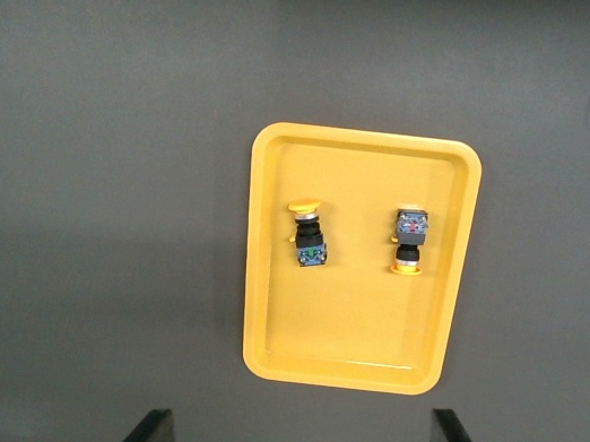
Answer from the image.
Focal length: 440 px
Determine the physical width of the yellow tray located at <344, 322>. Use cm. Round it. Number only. 26
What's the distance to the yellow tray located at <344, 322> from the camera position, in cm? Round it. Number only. 59
